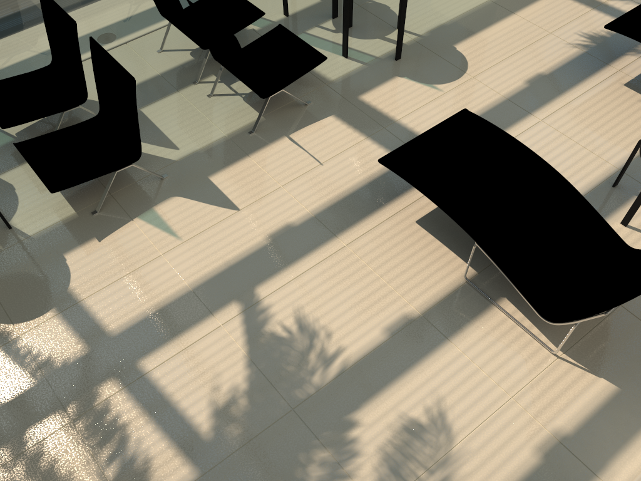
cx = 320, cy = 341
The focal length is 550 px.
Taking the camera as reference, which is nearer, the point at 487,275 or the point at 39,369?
the point at 39,369

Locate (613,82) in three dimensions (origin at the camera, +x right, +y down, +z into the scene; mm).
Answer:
(2741, -2432, 5111)

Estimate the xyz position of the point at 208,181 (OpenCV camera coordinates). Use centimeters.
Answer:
(-93, -133, 453)

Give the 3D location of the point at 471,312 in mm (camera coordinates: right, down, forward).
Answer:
(1055, -209, 3825)

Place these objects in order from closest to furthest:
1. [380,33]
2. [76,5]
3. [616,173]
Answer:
[616,173] → [76,5] → [380,33]

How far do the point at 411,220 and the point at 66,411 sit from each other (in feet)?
9.29

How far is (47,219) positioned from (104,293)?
95cm

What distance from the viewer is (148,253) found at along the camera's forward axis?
13.6 feet

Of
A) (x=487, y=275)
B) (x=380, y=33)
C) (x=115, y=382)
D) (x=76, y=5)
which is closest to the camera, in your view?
(x=115, y=382)

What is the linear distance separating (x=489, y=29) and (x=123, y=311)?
4.66 meters

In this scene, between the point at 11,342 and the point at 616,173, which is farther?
the point at 616,173

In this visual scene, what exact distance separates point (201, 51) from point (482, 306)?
3.91 metres

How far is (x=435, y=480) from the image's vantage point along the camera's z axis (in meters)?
3.22

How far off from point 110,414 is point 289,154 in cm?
263

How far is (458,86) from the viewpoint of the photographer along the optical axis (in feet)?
16.8

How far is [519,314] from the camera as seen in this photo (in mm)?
3805

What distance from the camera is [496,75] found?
520 centimetres

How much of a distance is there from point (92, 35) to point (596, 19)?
5.10 metres

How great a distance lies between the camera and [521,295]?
140 inches

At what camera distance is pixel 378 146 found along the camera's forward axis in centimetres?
472

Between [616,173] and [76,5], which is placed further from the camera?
[76,5]

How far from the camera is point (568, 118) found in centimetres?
486

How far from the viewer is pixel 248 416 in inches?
136
